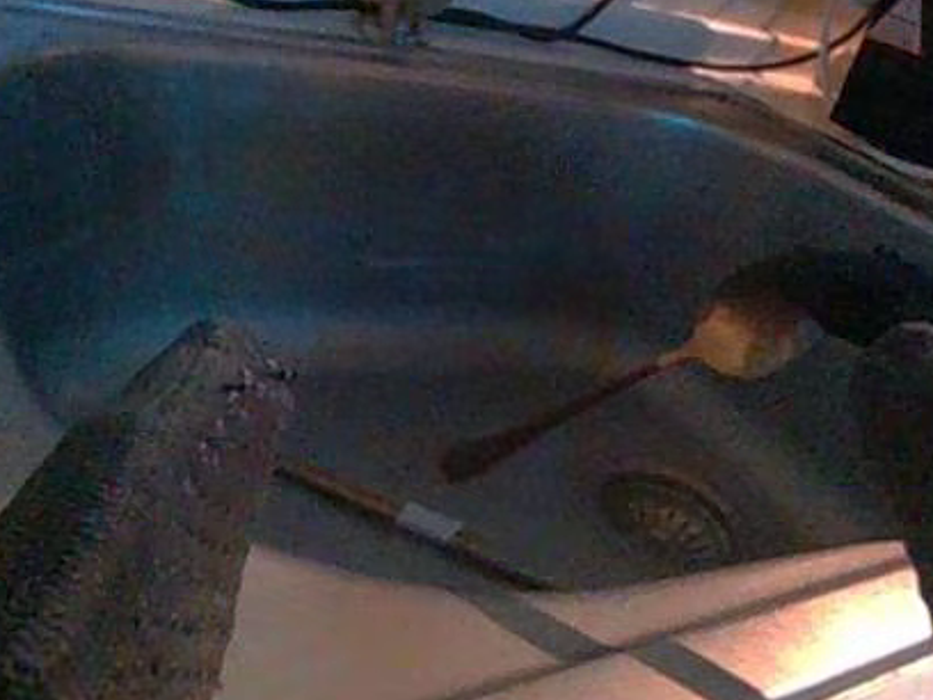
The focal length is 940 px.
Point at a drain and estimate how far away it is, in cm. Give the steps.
Pixel: (662, 513)
Opposite edges: (601, 485), (738, 553)
Size in pixels = sqrt((738 - 601)^2 + (553 - 485)^2) = 153 px
True size ≈ 8.2 cm
Depth = focal length * true size / size in pixels = 940 * 8.2 / 153 = 50.4 cm
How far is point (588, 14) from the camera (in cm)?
63.3
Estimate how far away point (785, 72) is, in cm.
73.1
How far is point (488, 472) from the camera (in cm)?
49.9
